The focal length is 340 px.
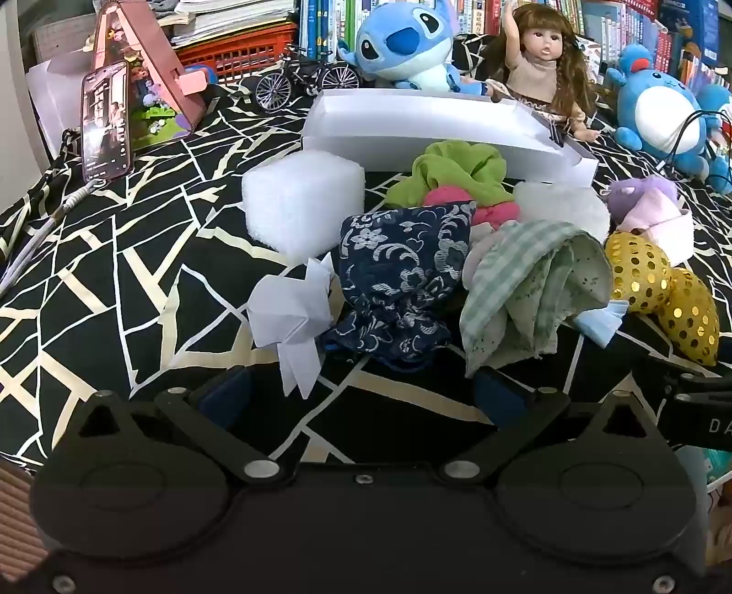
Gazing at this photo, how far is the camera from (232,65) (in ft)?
1.50

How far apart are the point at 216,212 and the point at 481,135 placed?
0.32 metres

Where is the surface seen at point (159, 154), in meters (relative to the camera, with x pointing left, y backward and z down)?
(0.268, -0.366, -0.177)

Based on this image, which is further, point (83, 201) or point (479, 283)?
point (83, 201)

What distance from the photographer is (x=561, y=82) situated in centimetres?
42.8

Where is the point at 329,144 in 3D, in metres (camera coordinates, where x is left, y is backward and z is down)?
(0.029, -0.275, -0.125)

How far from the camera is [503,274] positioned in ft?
0.40

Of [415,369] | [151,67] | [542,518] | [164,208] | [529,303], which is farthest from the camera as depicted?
[151,67]

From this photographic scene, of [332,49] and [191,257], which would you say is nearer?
[191,257]

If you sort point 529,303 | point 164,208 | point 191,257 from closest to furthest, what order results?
point 529,303
point 191,257
point 164,208

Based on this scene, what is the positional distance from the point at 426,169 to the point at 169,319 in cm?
17.9

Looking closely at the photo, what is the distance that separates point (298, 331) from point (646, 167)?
588 mm

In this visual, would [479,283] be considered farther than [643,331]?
No

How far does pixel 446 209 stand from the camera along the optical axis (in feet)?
0.57

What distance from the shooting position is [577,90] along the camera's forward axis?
41.8cm

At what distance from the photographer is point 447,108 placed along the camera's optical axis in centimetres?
44.0

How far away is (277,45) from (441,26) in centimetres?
26.2

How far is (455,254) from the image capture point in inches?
6.12

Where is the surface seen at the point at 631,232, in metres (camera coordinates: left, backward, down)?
(-0.210, -0.205, -0.044)

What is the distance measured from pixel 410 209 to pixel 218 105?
489mm

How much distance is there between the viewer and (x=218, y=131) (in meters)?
0.41

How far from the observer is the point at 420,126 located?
1.278ft

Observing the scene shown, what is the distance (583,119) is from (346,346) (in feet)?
1.85
